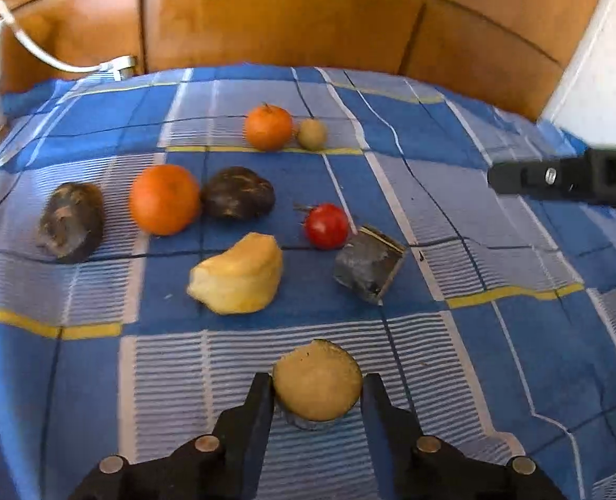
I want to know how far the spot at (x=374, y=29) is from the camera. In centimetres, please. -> Around 39.9 centimetres.
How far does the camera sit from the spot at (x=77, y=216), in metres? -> Around 0.145 metres.
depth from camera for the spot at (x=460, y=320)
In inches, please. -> Around 6.9 inches.
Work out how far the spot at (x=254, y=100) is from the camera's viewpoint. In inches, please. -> Around 12.3 inches.
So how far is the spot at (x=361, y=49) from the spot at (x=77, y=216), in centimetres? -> Around 45.2 centimetres.
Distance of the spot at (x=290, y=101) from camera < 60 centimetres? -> Yep.
